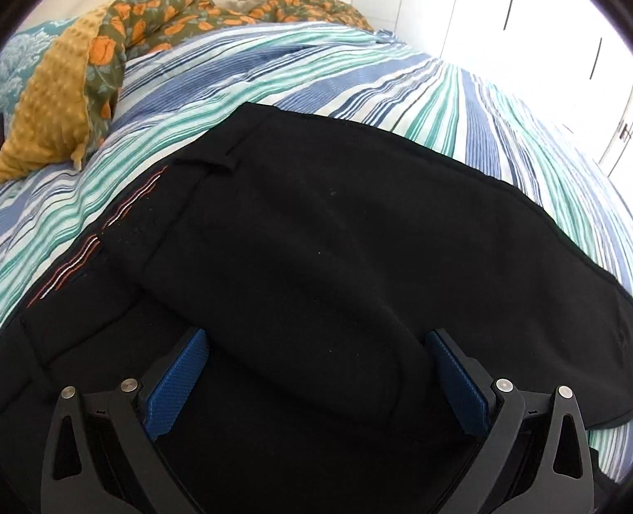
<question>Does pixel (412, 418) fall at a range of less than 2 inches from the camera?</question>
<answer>No.</answer>
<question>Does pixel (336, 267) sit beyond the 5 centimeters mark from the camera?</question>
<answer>Yes.</answer>
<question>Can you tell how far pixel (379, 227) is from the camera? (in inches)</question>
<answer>5.1 inches.</answer>
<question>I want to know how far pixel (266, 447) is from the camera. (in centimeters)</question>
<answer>8.0 centimeters.</answer>
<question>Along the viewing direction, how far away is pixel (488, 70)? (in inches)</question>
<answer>45.8 inches.</answer>
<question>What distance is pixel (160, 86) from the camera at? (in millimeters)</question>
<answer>230 millimeters.</answer>
